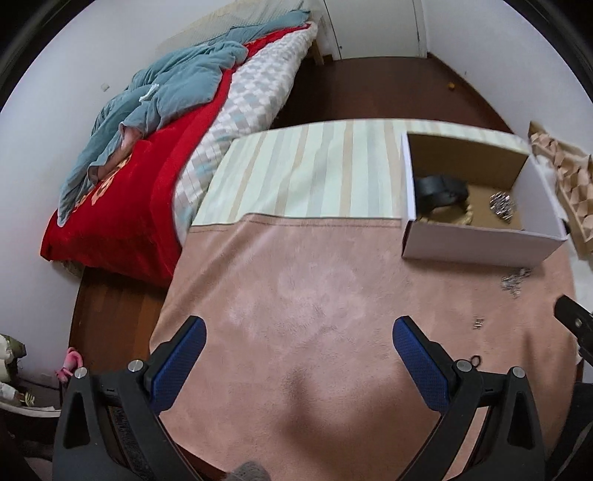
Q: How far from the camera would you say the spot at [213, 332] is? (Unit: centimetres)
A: The estimated depth of the spot at [213, 332] from the camera is 23.9 centimeters.
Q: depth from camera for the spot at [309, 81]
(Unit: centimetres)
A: Relative to the camera, the spot at [309, 81] sits at a depth of 142.6 centimeters.
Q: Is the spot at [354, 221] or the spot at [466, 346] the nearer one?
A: The spot at [354, 221] and the spot at [466, 346] differ in depth, and the closer of them is the spot at [466, 346].
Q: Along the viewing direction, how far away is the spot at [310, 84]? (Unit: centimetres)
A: The camera sees the spot at [310, 84] at a depth of 138.5 centimeters.
